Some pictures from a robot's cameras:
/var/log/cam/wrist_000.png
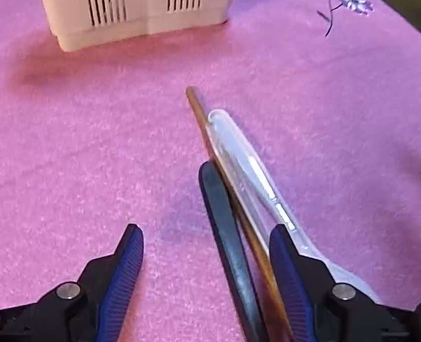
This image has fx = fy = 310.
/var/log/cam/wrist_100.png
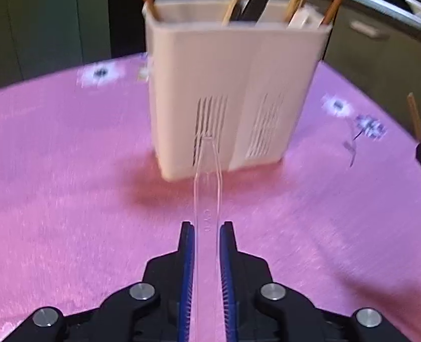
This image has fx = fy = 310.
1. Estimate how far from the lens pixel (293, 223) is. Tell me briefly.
It's 28.1 centimeters away.
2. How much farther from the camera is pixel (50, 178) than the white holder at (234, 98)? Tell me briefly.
4.4 centimeters more distance.
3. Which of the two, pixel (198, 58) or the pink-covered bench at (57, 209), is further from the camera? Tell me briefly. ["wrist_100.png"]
The pink-covered bench at (57, 209) is further away.
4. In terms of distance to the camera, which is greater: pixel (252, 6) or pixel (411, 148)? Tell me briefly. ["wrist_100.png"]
pixel (411, 148)
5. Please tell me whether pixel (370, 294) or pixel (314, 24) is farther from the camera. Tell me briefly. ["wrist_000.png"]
I think pixel (314, 24).
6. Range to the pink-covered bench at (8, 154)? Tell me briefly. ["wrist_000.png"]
15.2 centimeters from the camera.
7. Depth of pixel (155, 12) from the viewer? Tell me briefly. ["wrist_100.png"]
Somewhere near 20.1 centimeters.
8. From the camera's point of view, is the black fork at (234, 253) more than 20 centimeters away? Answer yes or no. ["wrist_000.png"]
No.
